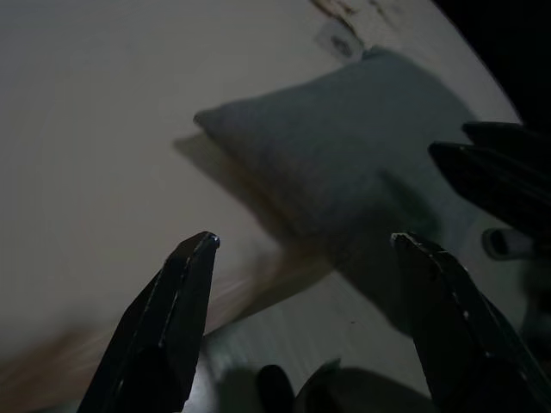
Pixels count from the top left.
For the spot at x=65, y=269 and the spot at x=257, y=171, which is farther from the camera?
the spot at x=257, y=171
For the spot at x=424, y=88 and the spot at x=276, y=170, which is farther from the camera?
the spot at x=424, y=88
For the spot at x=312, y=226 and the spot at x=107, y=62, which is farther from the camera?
the spot at x=107, y=62
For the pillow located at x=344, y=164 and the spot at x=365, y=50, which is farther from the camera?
the spot at x=365, y=50
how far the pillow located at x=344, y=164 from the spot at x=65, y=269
about 26.0 centimeters
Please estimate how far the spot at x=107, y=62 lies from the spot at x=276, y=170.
about 25.6 centimeters
